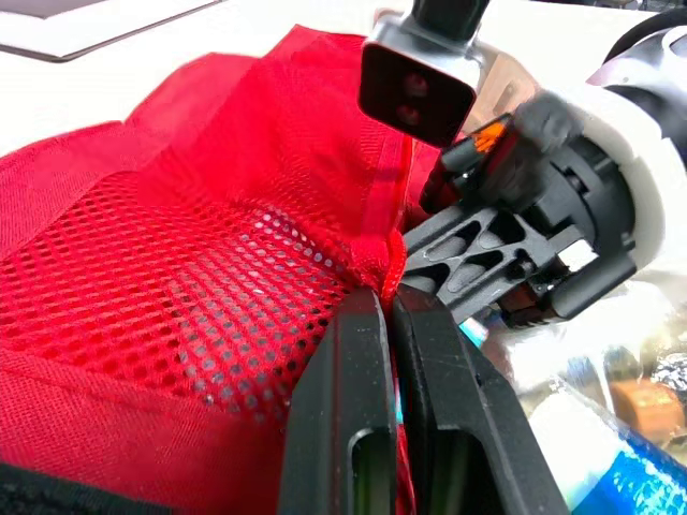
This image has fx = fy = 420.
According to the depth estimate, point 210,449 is 9 centimeters from the camera.
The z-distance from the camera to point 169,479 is 8 centimeters.
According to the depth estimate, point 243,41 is 38 centimeters from the camera.
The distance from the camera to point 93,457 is 8 centimeters.
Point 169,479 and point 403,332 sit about 5 centimeters from each other.
